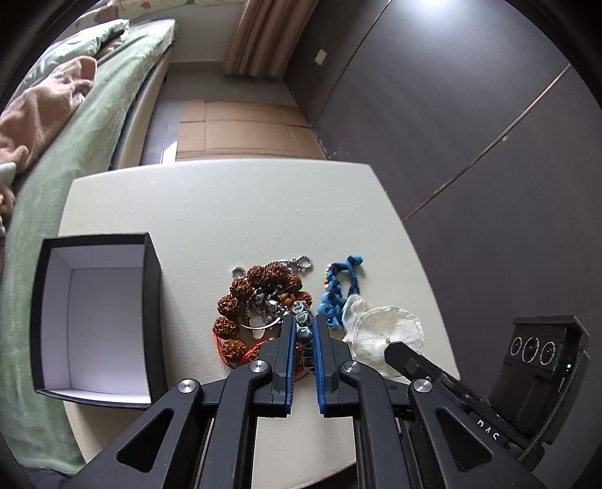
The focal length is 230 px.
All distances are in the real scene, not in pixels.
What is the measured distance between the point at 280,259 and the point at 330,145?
37.16 inches

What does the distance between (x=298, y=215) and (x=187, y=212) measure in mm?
119

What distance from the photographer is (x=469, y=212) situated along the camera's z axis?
0.490m

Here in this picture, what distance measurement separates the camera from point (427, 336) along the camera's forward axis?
0.807ft

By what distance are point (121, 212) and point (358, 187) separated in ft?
0.990

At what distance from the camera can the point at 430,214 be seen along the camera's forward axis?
60.6 cm

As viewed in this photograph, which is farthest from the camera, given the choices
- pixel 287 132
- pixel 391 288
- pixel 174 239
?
pixel 287 132

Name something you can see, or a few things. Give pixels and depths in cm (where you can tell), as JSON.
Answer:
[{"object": "bed", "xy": [86, 124]}, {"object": "cream table", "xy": [226, 211], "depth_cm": 22.5}, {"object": "rumpled pink blanket", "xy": [42, 113]}]

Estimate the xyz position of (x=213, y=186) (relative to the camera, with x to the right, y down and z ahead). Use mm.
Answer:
(-97, -82, 232)

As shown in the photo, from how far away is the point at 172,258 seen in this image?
0.186 metres

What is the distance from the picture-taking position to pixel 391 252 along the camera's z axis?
11.10 inches

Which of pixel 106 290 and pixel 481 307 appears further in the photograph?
pixel 481 307

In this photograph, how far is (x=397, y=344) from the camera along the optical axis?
145 mm

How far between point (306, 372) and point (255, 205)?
0.175 metres

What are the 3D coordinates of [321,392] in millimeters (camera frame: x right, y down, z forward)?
(7, 46, 72)

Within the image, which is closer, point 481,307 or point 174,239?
point 174,239

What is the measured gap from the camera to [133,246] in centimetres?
13.4

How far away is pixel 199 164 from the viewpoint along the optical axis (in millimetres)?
237
